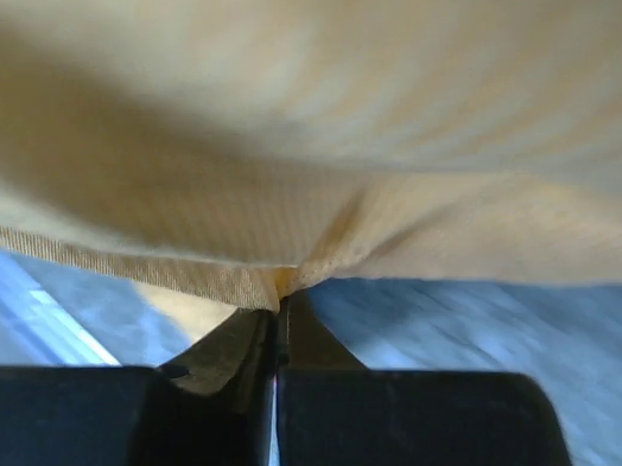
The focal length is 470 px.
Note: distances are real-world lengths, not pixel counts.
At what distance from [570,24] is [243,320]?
105mm

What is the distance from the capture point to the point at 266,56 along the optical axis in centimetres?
13.2

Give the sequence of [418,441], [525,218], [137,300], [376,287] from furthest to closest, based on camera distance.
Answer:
[137,300] > [376,287] > [525,218] > [418,441]

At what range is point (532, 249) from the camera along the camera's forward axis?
0.15 metres

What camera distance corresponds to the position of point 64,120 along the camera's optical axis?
156 millimetres

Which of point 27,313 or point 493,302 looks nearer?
point 493,302

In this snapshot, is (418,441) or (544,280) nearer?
(418,441)

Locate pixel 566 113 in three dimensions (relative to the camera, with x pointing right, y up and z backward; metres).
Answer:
(0.067, 0.031, -0.123)

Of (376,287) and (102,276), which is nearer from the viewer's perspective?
(376,287)

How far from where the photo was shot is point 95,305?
0.34m

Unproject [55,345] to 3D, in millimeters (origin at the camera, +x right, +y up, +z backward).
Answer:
(-223, -98, -398)

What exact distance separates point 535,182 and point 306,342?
3.72 inches

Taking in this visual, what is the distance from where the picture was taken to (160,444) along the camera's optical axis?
0.120 feet

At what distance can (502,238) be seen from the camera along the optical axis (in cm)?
15.5

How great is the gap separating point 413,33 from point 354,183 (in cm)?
4.9

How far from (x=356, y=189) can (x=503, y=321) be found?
0.08 metres

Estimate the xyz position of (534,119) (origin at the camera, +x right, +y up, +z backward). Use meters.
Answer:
(0.060, 0.030, -0.125)

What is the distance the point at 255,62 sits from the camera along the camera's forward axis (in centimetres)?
13.4

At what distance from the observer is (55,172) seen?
0.15m

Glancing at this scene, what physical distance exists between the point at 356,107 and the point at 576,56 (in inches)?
2.22

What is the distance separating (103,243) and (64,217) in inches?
0.61

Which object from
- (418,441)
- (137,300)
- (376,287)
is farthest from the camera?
(137,300)

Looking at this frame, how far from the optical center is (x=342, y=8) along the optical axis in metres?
0.12
